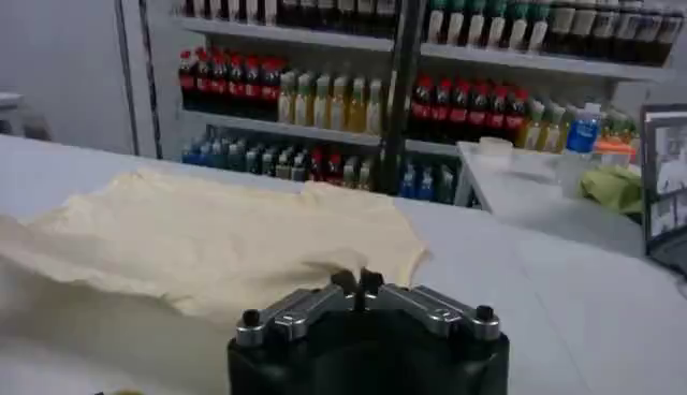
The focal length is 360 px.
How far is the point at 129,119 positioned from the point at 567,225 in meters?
2.406

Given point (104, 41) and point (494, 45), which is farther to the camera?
point (104, 41)

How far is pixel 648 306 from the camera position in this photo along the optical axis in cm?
48.2

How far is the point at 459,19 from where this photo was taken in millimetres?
1270

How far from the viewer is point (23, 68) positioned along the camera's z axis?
2194 mm

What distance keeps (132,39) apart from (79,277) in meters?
2.128

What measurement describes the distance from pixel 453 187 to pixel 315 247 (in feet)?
3.498

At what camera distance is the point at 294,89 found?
144.5 cm

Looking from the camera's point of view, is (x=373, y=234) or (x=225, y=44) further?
(x=225, y=44)

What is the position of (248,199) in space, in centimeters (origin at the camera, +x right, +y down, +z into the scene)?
(-18.2, -1.0, 65.1)

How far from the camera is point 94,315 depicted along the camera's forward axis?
0.365m

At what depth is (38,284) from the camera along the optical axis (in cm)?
39.7

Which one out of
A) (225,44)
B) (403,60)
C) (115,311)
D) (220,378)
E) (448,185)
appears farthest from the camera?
(225,44)

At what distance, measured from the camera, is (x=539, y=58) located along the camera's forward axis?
126.6 centimetres

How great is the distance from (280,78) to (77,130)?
5.689ft

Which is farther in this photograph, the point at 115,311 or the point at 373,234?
the point at 373,234

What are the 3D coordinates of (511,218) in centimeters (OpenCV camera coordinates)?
(32.3, 2.8, 69.9)

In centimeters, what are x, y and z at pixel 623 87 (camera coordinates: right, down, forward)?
(119.8, -50.8, 152.9)

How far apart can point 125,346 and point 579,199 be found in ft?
3.066

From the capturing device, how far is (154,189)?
0.643 m

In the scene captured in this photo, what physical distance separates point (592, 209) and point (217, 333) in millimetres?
812

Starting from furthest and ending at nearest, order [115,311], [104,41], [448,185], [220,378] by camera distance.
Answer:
[104,41] → [448,185] → [115,311] → [220,378]

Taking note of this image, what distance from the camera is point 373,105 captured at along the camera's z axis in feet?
4.593
